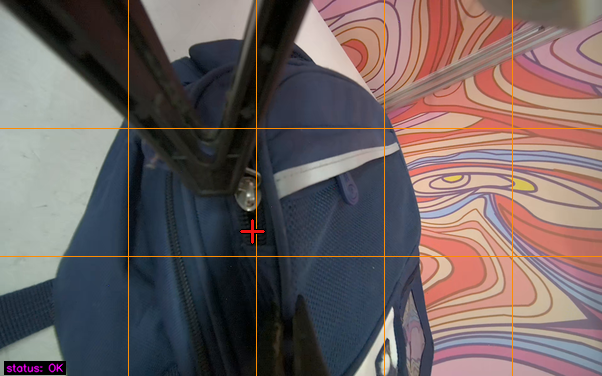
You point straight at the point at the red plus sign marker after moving 1.8 cm to the left and 3.3 cm up.
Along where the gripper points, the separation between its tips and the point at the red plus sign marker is 0.9 cm.
